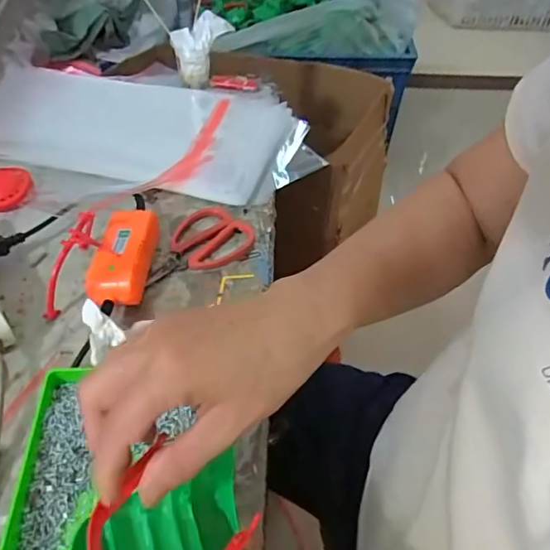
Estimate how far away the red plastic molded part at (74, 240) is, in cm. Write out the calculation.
Endpoints: (95, 217), (45, 305)
Actual size ~ 10.0 cm
Size in the image = sqrt((95 - 45)**2 + (305 - 217)**2) = 101 px
Focal length ~ 510 px
Depth = focal length * actual size / size in the image = 510 * 10.0 / 101 = 50.5 cm
